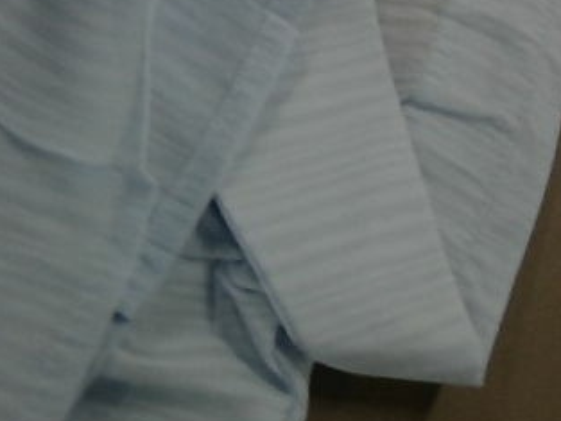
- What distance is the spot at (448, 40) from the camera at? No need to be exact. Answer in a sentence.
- Seen from the camera, the spot at (448, 40) lies at a depth of 21 cm.
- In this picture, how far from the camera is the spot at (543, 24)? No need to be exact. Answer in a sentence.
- The distance from the camera to the spot at (543, 24) is 22 cm.
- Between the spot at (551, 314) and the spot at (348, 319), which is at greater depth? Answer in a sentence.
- From the camera's viewpoint, the farther of the spot at (551, 314) and the spot at (348, 319) is the spot at (551, 314).
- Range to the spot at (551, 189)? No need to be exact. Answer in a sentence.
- The spot at (551, 189) lies at roughly 22 cm from the camera.
